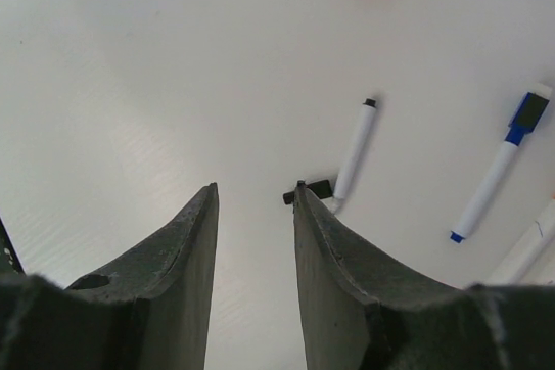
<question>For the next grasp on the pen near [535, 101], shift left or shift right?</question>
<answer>right</answer>
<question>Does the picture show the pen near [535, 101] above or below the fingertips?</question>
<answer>above</answer>
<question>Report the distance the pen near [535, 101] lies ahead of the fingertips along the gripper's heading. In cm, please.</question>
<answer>11.0</answer>
